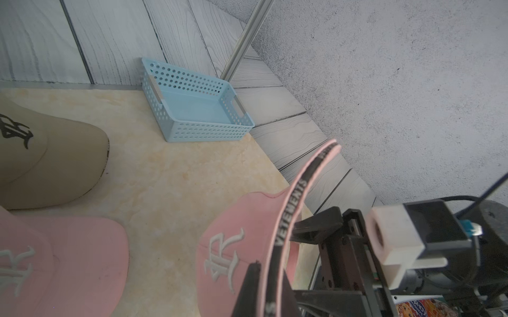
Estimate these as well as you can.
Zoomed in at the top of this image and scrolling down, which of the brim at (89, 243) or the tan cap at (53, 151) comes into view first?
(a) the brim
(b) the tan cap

b

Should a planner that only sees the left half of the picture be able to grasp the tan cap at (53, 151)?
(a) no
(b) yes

b

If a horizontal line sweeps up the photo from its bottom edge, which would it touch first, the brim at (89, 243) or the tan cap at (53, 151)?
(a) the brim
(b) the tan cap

a

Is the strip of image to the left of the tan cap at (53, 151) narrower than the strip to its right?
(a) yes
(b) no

a

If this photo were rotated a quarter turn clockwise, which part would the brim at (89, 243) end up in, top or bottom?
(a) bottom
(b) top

b

